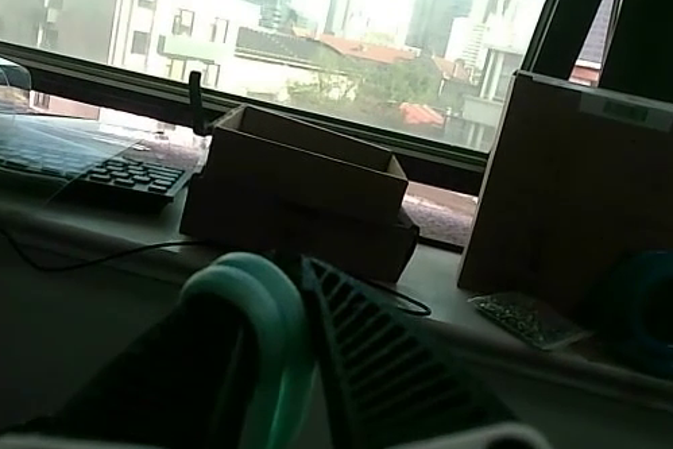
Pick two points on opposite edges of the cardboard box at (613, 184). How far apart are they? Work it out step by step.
True size ≈ 17.5 cm
Opposite edges: (586, 292), (635, 97)
Apparent size = √((635 - 586)² + (292 - 97)²) = 201 px
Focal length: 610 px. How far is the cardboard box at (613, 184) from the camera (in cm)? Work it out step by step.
Depth = focal length × true size / apparent size = 610 × 17.5 / 201 = 53.1 cm
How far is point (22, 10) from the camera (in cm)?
97.6
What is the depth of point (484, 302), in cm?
52.5
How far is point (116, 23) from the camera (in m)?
0.97
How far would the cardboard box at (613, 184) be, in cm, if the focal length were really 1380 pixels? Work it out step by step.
Depth = focal length × true size / apparent size = 1380 × 17.5 / 201 = 120.1 cm
